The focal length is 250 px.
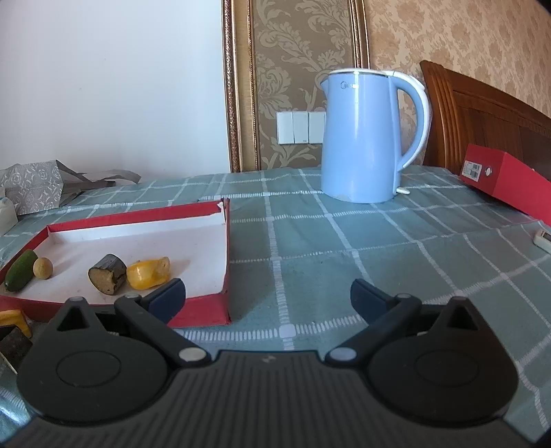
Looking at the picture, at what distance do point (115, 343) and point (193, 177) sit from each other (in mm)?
596

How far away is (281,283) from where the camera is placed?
9.72 inches

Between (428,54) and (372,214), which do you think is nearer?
(372,214)

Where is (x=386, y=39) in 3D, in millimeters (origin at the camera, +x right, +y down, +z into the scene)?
(390, -587, 625)

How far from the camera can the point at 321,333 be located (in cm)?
18.6

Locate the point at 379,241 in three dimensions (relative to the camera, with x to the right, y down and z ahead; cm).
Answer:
(14.4, 3.0, 30.8)

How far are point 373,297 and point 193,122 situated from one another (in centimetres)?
76.0

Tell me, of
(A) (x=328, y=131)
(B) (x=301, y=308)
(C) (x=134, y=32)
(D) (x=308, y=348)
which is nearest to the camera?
(D) (x=308, y=348)

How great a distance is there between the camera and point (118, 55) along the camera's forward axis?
0.61 metres

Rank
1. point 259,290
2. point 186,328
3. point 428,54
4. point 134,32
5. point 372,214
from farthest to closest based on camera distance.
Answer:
point 428,54
point 134,32
point 372,214
point 259,290
point 186,328

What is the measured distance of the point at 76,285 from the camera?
23.2cm

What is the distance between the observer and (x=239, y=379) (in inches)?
1.86

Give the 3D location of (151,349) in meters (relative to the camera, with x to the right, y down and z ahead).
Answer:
(-0.029, 0.033, 0.053)

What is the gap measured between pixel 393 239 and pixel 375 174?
0.15m

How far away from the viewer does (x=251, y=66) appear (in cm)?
59.5

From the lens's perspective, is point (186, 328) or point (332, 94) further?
point (332, 94)

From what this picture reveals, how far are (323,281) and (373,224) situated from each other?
0.15 m

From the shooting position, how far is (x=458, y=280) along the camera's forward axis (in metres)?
0.22

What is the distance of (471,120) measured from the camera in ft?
2.13

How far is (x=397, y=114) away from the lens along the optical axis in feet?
1.25

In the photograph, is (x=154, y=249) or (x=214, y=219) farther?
(x=214, y=219)

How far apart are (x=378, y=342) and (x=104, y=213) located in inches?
20.28

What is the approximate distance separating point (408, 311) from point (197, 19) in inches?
34.43
